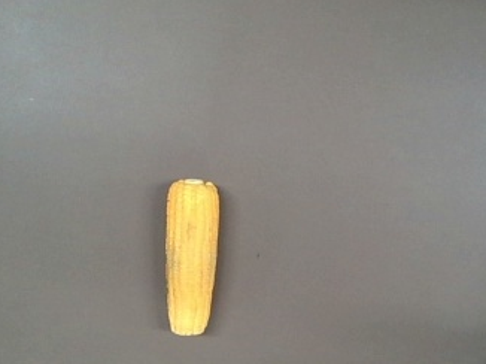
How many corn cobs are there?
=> Just one.
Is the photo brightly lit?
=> No, it's fairly dim.
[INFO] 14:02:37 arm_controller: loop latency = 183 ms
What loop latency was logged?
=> 183 ms
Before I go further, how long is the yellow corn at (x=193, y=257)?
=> 15.4 cm.
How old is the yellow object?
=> I can't tell its age from a photo.
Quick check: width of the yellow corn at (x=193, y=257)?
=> 4.9 cm.
